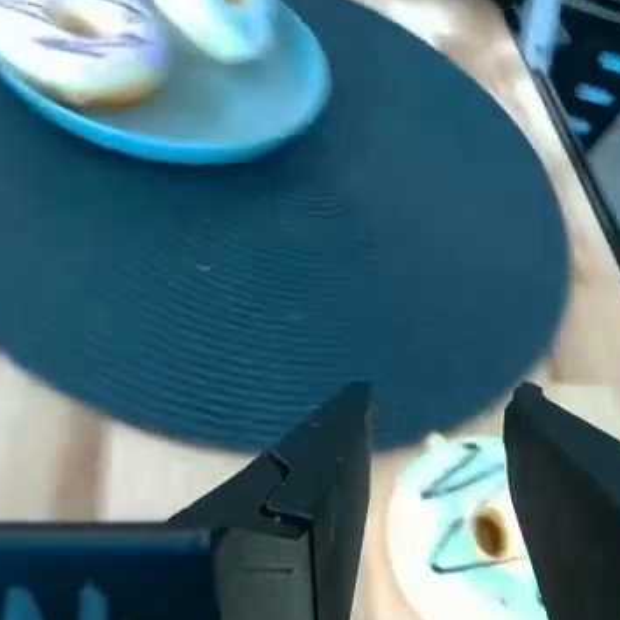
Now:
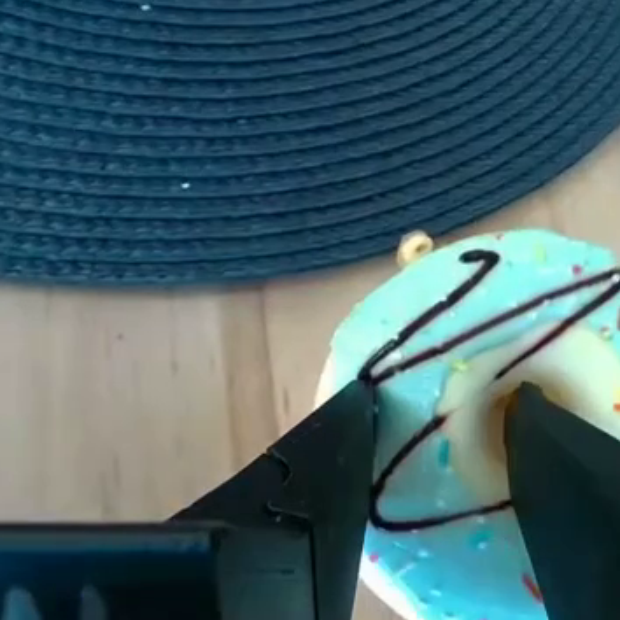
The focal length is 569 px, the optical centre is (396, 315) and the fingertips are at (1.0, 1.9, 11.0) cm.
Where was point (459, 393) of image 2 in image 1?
[467, 510]
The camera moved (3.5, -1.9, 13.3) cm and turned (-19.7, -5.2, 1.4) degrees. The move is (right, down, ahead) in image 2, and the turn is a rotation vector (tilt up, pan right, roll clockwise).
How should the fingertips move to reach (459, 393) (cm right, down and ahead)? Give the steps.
Same point in image 1: (467, 510)
Lens distortion: small
With the camera's turn undone = (467, 510) rotated by (19.7, 5.2, -1.4) degrees = (518, 306)
Parallax in y = 306 − 393 = -87 px
Pixels from centre = 306 − 315 = -9 px
Depth = (focal length × move down − pixels from centre × move ahead) / parallax = (569 × (-1.9) − (-9) × 13.3) / (-87) = (-1081.1 − (-119.7)) / (-87) = -961.4 / (-87) = 11.1 cm
Right of the camera = (x − centre x) × depth / focal length = (459 − 396) × 11.1 / 569 = 1.2 cm
Down from the camera = (y − centre y) × depth / focal length = (393 − 315) × 11.1 / 569 = 1.5 cm
Offset = (right, down, depth) − fingertips = (1.2, 1.5, 11.1) − (1.0, 1.9, 11.0) = (0.2, -0.4, 0.1) cm
Between the fingers? yes
